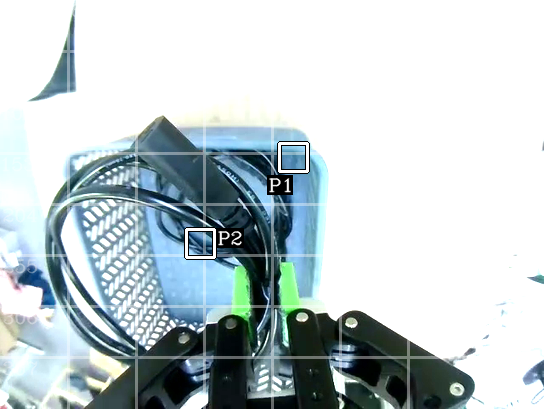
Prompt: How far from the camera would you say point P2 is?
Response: 0.375 m

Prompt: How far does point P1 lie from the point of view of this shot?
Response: 0.324 m

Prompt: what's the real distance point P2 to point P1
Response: 0.157 m

